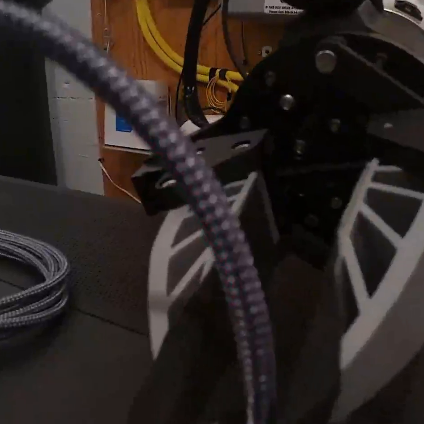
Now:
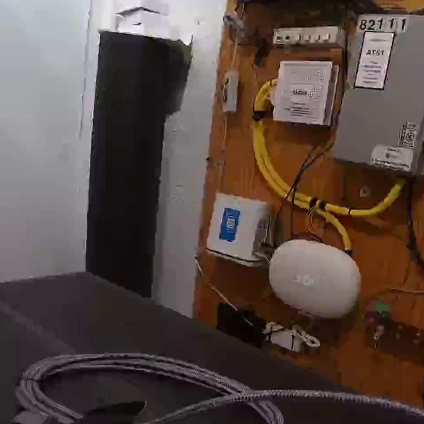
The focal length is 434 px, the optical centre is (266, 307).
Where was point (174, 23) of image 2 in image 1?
out of view
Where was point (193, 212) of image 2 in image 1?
[87, 109]
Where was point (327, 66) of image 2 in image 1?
out of view
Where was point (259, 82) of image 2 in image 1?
out of view
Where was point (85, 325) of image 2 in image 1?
out of view
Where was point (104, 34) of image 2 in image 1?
out of view
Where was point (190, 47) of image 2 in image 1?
out of view
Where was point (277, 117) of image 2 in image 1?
out of view
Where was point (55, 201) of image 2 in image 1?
out of view
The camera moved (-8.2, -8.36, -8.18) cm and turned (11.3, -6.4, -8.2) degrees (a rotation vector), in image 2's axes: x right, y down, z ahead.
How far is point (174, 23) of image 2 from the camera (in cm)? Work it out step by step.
Match in image 1: out of view, so can't triangulate
Estimated depth ≈ 152.7 cm
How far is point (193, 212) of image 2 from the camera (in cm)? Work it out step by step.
Match in image 1: (87, 109)
Lens distortion: too large to triangulate
Estimated depth ≈ 165.5 cm
